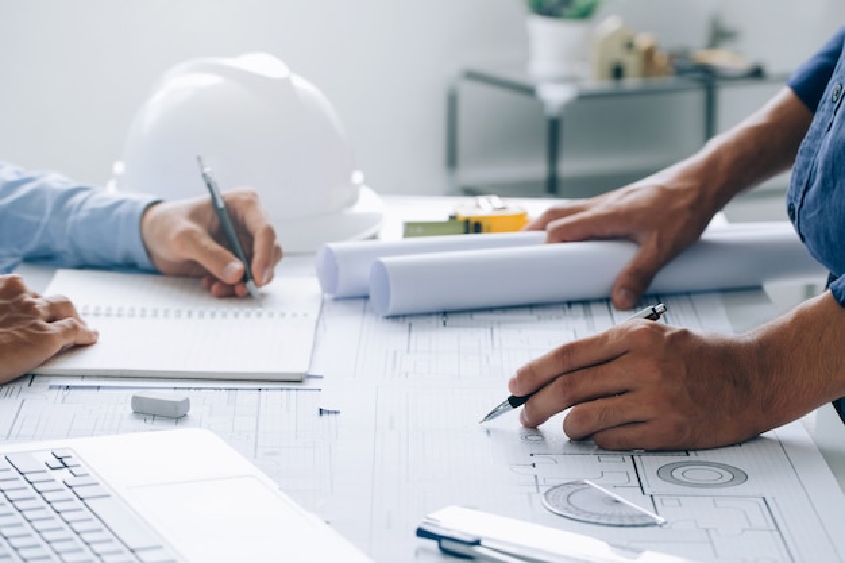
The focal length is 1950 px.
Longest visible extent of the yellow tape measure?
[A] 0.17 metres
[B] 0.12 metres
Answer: B
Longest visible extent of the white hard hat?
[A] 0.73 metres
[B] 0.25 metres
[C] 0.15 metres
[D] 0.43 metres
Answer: B
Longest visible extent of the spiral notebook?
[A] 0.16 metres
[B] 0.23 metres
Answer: B
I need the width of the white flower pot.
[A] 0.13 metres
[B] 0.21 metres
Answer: A
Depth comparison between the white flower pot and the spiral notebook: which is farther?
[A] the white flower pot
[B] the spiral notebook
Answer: A
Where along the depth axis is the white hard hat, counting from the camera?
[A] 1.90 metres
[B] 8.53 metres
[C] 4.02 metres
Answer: A
